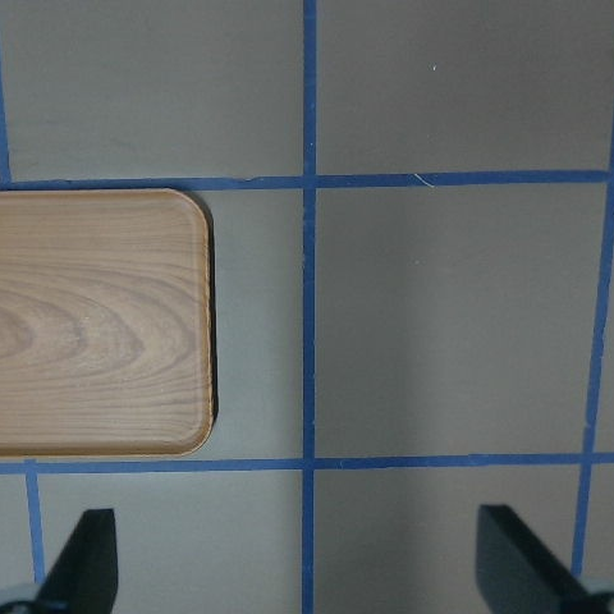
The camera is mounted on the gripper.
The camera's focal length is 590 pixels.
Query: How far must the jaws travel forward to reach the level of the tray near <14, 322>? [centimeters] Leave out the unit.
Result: 33.5
